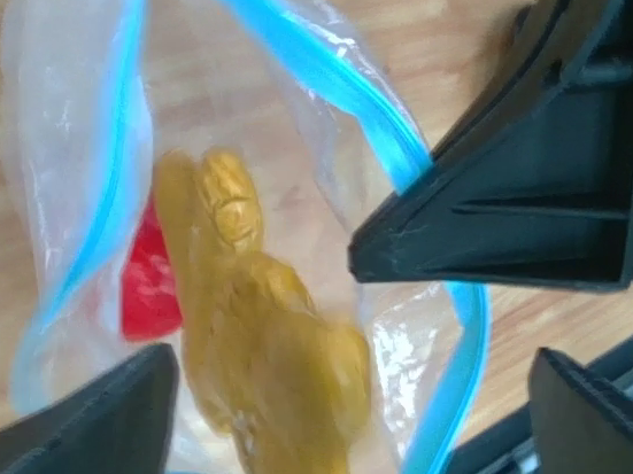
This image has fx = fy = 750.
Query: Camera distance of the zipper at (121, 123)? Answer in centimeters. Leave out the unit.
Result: 18.6
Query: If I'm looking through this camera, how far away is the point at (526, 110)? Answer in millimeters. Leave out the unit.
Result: 195
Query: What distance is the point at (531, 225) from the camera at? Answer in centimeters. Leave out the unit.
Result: 21.6
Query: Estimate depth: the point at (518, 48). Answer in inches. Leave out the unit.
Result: 8.6
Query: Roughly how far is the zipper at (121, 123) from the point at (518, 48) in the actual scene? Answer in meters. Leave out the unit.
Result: 0.115
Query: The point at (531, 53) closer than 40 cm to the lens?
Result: Yep
